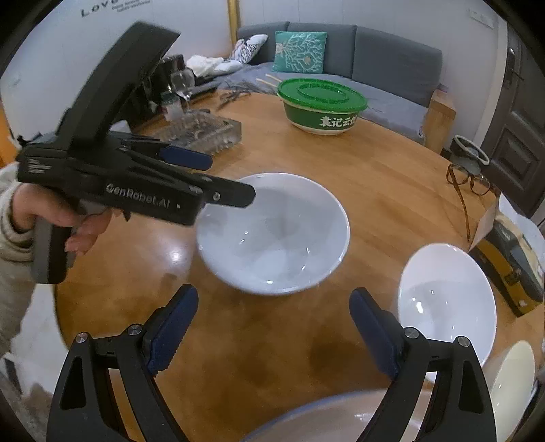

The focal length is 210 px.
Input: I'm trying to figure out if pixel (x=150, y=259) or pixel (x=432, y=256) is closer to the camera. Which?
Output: pixel (x=432, y=256)
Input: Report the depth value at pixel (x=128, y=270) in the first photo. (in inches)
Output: 8.0
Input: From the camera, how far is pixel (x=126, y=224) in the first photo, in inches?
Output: 9.7
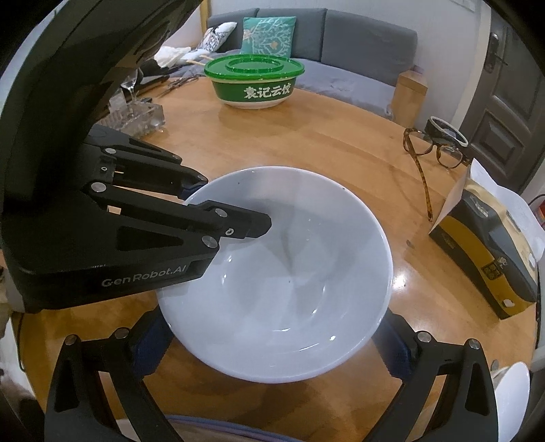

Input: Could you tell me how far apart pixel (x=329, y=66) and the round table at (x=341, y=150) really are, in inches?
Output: 48.5
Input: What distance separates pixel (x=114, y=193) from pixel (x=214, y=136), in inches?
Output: 9.2
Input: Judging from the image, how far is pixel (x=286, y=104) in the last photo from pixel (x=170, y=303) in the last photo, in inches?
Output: 14.3
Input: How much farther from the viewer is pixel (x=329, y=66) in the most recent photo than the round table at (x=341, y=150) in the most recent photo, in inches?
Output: 29.3
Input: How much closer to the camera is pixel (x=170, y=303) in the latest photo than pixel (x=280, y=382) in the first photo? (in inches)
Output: 2.1
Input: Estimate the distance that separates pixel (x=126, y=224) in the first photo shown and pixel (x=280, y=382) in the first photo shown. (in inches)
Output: 10.8
